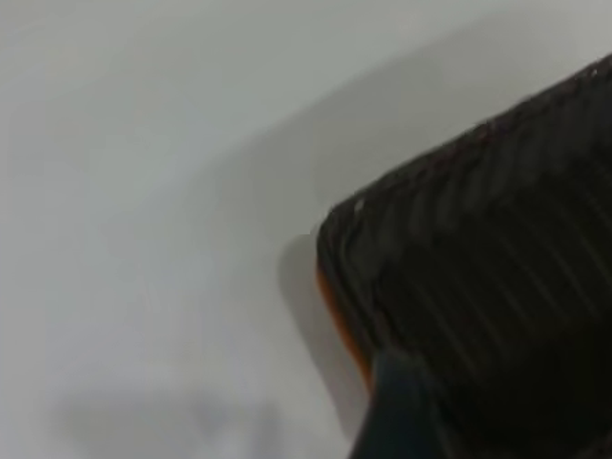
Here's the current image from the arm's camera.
> Determine the distance from the baskets at <545, 294> to pixel <607, 133>.
128 millimeters
> How far do you reckon pixel <255, 177> is from pixel <532, 130>?
199 millimeters
> I want to know how far pixel <439, 284> is from pixel <291, 133>.
162 millimeters
